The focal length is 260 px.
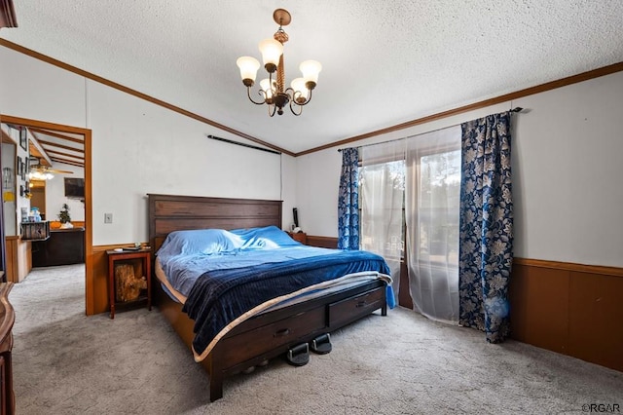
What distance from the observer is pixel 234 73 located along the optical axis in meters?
2.73

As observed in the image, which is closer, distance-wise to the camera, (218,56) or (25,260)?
(218,56)

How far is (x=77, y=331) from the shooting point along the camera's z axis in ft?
8.71

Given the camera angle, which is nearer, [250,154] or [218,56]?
[218,56]

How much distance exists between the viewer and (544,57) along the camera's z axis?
2.05m

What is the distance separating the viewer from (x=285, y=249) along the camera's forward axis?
3.45 meters

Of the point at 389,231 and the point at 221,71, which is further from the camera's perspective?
the point at 389,231

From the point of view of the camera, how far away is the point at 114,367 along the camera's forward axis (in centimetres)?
206

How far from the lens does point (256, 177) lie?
455 cm

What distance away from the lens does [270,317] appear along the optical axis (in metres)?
2.00

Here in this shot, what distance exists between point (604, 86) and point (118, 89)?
4991 millimetres

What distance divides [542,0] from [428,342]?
8.94ft

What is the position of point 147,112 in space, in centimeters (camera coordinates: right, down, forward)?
(-220, -127, 350)

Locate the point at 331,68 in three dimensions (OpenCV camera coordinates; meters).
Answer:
(0.19, -1.30, 2.46)

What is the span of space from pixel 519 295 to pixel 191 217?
158 inches

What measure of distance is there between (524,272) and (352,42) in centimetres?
262

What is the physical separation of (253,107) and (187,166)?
133 centimetres

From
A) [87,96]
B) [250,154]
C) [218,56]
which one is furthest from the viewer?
[250,154]

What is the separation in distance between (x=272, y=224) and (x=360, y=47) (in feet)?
10.5

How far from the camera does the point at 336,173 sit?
4.29 m

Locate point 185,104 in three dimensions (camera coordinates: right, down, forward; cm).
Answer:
(-174, -142, 360)

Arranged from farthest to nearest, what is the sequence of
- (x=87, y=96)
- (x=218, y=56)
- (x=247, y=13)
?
(x=87, y=96)
(x=218, y=56)
(x=247, y=13)

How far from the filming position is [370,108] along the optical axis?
3.15m
